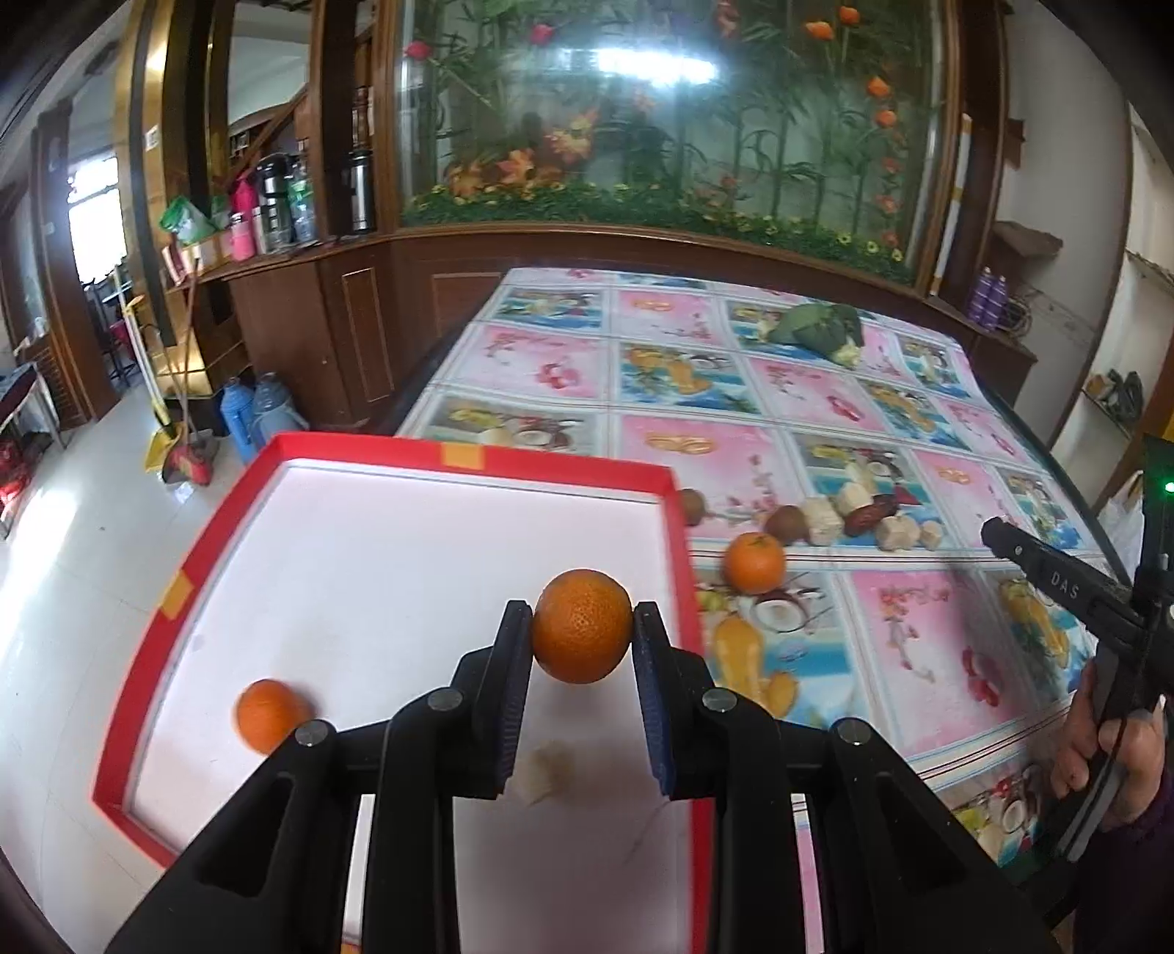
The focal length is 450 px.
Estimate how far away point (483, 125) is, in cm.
98.0
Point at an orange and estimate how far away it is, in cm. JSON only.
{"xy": [580, 630], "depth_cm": 10.8}
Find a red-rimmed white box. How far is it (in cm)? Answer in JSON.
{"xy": [352, 564], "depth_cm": 21.6}
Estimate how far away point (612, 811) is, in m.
0.15
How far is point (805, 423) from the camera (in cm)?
37.1
